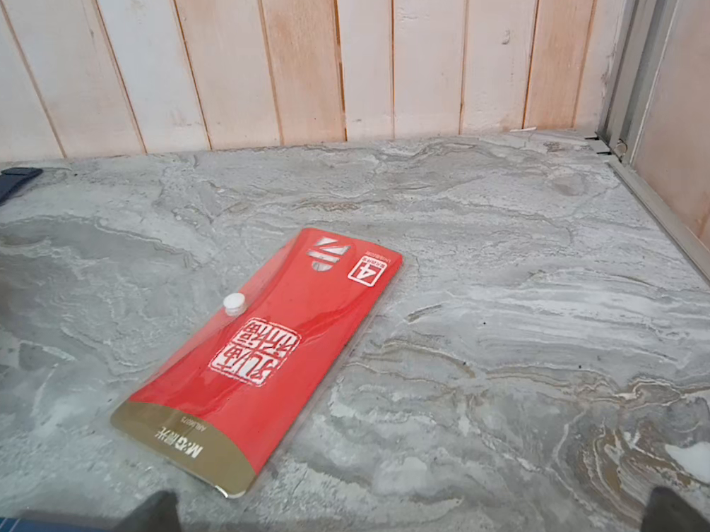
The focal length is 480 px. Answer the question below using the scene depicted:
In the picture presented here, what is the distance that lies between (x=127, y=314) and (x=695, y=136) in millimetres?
454

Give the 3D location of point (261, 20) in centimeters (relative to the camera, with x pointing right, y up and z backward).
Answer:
(-8.2, 20.8, -43.2)

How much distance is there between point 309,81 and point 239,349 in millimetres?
289

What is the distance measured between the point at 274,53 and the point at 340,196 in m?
0.163

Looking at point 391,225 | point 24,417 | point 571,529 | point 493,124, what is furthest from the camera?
point 493,124

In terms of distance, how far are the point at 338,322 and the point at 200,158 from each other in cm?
24.7

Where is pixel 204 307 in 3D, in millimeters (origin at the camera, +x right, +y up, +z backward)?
(-89, -22, -301)

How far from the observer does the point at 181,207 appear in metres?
0.384

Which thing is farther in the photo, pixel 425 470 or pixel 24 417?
pixel 24 417

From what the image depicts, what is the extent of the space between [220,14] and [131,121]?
0.137 meters

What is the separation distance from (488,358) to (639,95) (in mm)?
338

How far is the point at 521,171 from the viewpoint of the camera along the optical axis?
0.389m

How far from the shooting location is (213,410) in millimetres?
237

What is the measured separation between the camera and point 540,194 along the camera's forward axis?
0.361m

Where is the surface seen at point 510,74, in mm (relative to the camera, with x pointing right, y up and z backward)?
(156, 181, -452)

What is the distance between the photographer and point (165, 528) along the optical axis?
0.095 meters

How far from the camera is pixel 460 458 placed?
21.4 centimetres

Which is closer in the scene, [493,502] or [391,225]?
[493,502]

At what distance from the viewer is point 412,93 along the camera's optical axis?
0.466 meters

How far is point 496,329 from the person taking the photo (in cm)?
26.6

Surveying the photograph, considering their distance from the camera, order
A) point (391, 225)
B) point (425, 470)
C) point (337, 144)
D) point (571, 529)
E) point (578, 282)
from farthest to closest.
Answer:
point (337, 144) → point (391, 225) → point (578, 282) → point (425, 470) → point (571, 529)

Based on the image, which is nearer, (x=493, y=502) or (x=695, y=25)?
(x=493, y=502)

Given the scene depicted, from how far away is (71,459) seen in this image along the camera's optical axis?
0.771ft
